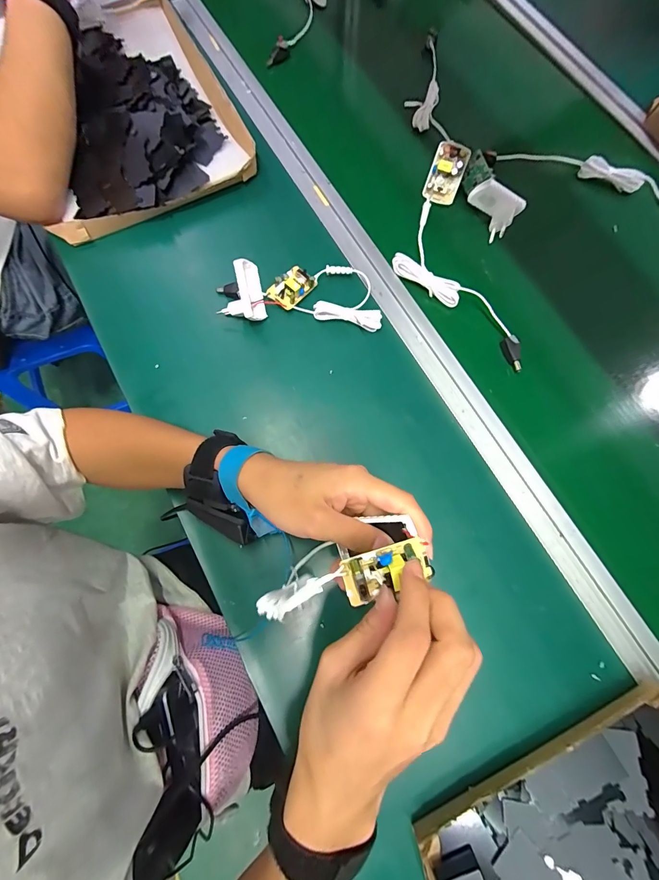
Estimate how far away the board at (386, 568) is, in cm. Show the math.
Edges: (342, 583), (428, 557)
Physical size ≈ 5.4 cm
Apparent size = √((428 - 342)² + (583 - 557)²) = 90 px
Focal length ≈ 370 px
Depth = focal length · physical size / apparent size = 370 · 5.4 / 90 = 22.2 cm
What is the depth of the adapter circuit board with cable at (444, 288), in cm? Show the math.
Edges: (457, 143), (516, 372)
Physical size ≈ 27.1 cm
Apparent size = √((516 - 457)² + (372 - 143)²) = 236 px
Depth = focal length · physical size / apparent size = 370 · 27.1 / 236 = 42.5 cm
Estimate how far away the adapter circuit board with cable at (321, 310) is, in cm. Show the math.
Edges: (265, 290), (382, 316)
Physical size ≈ 13.5 cm
Apparent size = √((382 - 265)² + (316 - 290)²) = 120 px
Depth = focal length · physical size / apparent size = 370 · 13.5 / 120 = 41.6 cm
